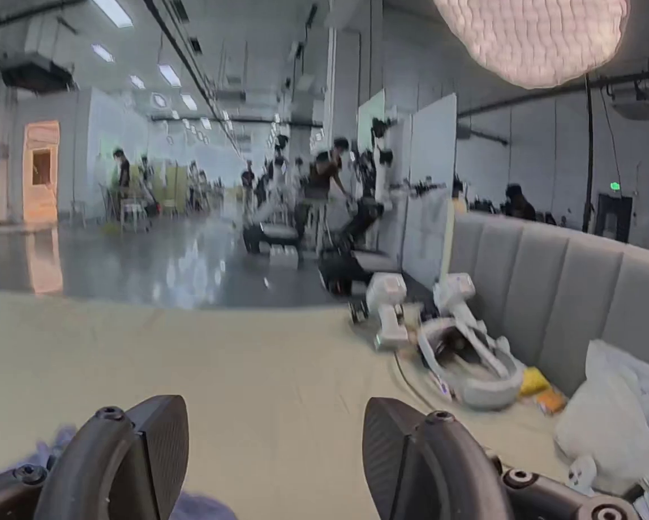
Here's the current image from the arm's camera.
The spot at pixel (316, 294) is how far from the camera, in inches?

Roughly 107.6 in.

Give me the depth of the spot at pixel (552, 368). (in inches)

Roughly 25.0 in.

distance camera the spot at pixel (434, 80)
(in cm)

Roughly 655.5 cm.

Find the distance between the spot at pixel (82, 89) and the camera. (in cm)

Roughly 483.1 cm.

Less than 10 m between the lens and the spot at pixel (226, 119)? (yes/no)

Yes.

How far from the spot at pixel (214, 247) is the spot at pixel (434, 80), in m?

Roughly 6.214 m.

